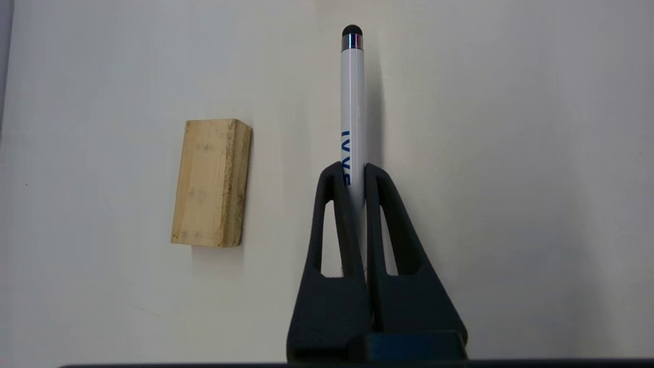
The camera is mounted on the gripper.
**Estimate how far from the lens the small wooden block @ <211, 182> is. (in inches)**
The depth is 5.8 inches.

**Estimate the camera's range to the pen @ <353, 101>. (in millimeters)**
About 118 millimeters from the camera.

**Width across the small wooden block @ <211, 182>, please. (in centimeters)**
Looks like 3.1 centimeters.

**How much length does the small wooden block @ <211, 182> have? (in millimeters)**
Best guess, 58 millimeters.

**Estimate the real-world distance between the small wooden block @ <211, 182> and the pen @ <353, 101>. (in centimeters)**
Around 7.4 centimeters.

